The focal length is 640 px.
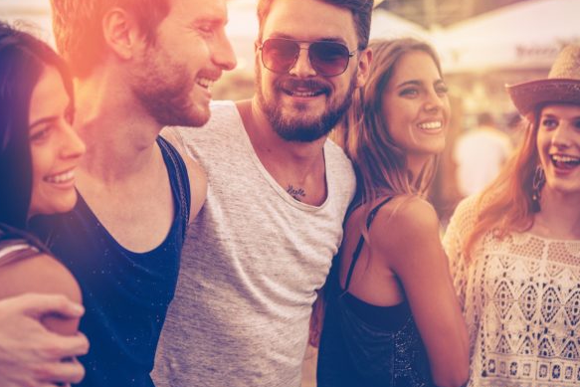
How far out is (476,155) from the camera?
24.1 feet

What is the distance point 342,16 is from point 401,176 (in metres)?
0.68

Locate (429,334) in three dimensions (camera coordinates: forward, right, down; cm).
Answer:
(239, 52, 53)

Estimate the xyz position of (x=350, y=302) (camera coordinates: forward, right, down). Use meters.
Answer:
(2.49, 0.24, 0.42)

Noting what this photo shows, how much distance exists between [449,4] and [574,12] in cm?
1483

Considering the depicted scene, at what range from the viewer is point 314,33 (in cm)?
245

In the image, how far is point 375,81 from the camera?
2.72m

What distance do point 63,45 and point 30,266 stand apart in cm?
79

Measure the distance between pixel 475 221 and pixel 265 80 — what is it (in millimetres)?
1171

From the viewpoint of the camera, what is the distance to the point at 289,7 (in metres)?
2.49

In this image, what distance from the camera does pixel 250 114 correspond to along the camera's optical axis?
258cm

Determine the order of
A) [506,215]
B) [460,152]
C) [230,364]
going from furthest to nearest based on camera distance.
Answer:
[460,152] → [506,215] → [230,364]

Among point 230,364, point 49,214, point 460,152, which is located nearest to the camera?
point 49,214

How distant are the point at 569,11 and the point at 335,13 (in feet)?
23.7

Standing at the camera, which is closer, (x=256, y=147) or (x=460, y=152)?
(x=256, y=147)

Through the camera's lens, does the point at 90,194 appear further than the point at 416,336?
No

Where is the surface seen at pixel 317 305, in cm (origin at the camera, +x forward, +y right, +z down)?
(280, 12, 49)

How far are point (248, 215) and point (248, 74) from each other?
711 centimetres

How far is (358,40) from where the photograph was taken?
2.59 m

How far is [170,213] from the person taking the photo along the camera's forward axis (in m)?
1.95

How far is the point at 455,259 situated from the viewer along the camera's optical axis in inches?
115

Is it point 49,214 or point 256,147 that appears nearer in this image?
point 49,214

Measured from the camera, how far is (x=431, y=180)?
3017 mm
